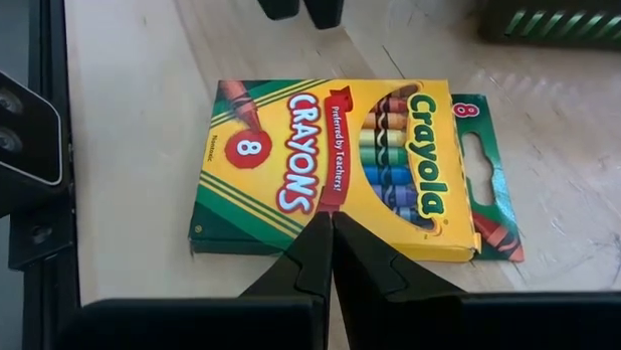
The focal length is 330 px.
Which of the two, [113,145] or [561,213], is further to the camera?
[113,145]

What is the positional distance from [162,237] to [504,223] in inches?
4.93

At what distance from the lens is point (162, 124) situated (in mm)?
147

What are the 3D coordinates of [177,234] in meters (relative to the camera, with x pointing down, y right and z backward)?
(0.023, -0.050, -0.124)

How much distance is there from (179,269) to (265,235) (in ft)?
0.117

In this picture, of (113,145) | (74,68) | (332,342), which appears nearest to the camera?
(332,342)

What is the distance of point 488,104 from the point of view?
14.0 cm

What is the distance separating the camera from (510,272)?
11.0 centimetres

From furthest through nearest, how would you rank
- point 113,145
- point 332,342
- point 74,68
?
point 74,68, point 113,145, point 332,342

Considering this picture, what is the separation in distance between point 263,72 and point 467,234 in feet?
0.363

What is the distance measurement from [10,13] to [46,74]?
63 millimetres

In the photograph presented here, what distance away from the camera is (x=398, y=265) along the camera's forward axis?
0.072 m

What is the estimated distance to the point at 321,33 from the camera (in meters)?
0.164

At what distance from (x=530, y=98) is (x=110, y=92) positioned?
0.191 m

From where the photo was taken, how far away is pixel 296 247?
80 millimetres

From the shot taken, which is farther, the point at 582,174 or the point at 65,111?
the point at 65,111

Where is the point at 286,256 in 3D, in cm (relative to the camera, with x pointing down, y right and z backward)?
(1.9, -0.5, -7.5)

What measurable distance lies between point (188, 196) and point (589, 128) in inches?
6.38

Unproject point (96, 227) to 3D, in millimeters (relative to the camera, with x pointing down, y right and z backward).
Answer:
(21, -84, -127)

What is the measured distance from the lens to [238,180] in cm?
11.9

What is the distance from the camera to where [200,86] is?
155mm

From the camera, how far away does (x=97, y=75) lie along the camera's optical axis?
16.3cm

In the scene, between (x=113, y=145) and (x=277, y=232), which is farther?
(x=113, y=145)
